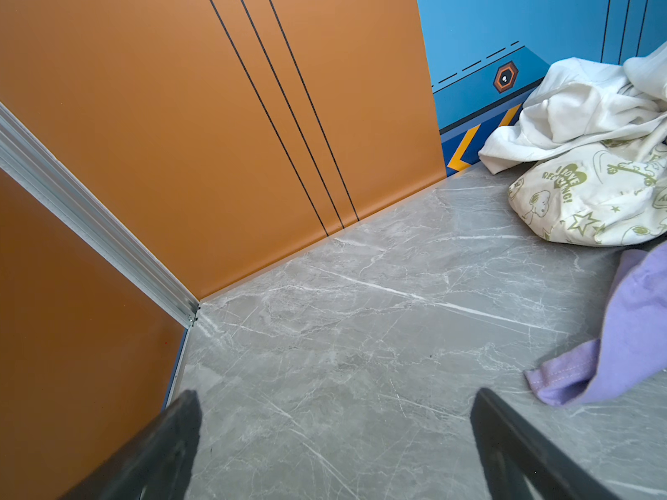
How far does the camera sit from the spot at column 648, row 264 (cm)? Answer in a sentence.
Along the camera's viewing axis, the spot at column 648, row 264 is 24.9 cm out.
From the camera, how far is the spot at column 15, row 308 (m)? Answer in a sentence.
From the viewpoint of this photo, the spot at column 15, row 308 is 0.350 m away.
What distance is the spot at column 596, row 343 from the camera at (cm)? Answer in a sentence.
The spot at column 596, row 343 sits 24.9 cm from the camera.
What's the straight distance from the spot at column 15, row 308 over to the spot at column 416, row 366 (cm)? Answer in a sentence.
Measured in 3D, the distance from the spot at column 15, row 308 to the spot at column 416, row 366 is 48.4 cm.
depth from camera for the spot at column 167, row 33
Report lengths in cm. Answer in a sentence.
Measured from the camera, the spot at column 167, row 33 is 38.4 cm away.
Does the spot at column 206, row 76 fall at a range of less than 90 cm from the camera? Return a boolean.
True
